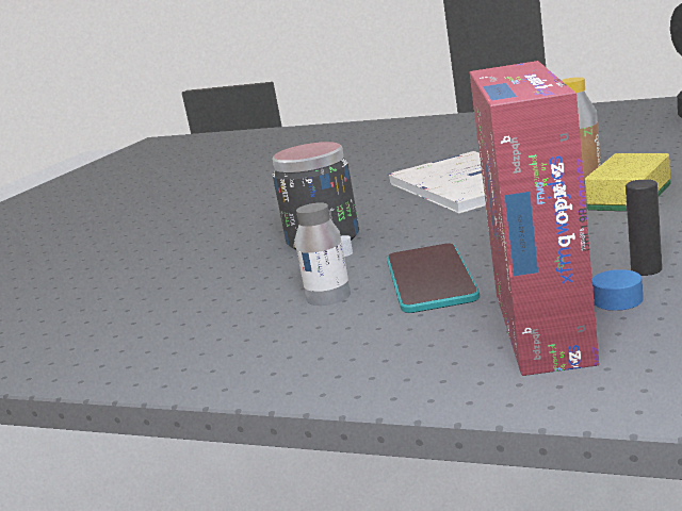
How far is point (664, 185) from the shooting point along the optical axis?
1.014 metres

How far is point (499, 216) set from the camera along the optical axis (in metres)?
0.660

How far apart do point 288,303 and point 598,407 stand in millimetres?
360

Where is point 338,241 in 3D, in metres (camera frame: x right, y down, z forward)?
(-0.002, -0.013, 0.857)

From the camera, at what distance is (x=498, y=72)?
0.719 metres

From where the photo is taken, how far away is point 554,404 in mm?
624

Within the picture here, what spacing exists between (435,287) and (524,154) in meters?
0.248

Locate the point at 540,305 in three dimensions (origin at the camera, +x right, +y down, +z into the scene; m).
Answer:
(0.143, 0.035, 0.649)

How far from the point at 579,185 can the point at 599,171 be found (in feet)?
1.310

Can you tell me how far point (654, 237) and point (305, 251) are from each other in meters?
0.314

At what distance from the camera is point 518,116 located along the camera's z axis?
0.604m

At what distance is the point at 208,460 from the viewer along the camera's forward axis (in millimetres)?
2368

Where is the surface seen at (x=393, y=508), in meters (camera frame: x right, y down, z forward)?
(0.117, 0.563, 2.030)

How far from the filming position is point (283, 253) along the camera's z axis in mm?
1033

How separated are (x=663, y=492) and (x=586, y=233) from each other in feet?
4.840

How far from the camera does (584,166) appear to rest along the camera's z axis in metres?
1.047

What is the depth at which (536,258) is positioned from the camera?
2.090ft

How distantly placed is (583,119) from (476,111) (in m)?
0.346
